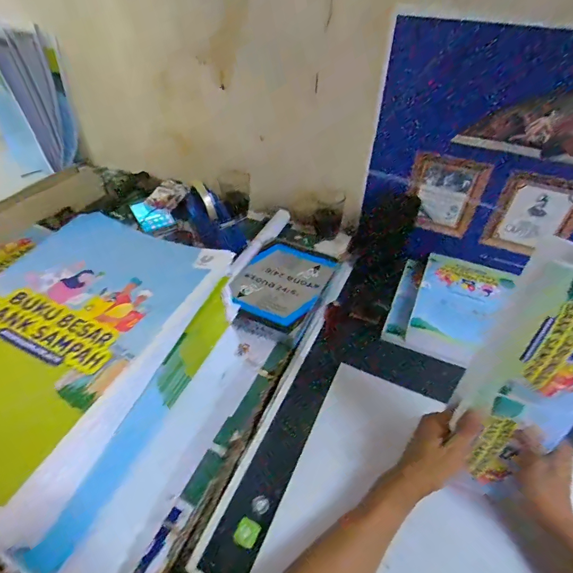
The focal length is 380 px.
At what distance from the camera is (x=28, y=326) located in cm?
38.6

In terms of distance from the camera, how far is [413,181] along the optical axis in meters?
0.684

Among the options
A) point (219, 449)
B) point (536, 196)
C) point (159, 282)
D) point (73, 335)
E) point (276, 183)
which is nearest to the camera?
point (73, 335)

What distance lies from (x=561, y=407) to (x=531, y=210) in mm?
377

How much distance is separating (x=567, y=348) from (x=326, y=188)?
50.9 centimetres

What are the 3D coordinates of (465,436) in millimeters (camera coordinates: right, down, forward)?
(204, 170, 433)

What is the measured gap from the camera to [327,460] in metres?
0.530

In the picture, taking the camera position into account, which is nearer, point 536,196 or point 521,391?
point 521,391

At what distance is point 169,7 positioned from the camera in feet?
2.151

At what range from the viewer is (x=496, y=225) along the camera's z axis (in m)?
0.673

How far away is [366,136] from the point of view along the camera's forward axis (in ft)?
2.193

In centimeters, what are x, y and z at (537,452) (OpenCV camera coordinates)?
(27.8, 18.4, 42.4)

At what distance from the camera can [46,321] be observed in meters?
0.393

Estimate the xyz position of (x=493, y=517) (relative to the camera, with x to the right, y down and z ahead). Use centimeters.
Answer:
(24.3, 27.1, 44.9)

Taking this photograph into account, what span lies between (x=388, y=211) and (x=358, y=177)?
0.099 meters

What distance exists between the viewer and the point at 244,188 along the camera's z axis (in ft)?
2.660

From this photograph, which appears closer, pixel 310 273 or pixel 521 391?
pixel 521 391

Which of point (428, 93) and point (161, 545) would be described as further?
point (428, 93)

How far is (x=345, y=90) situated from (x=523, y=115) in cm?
27.8

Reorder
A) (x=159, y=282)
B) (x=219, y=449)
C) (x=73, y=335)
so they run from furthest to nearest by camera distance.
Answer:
(x=219, y=449)
(x=159, y=282)
(x=73, y=335)

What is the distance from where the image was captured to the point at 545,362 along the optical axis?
0.372 metres

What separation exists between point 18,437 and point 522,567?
0.580 meters

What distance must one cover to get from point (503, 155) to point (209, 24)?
0.528 metres
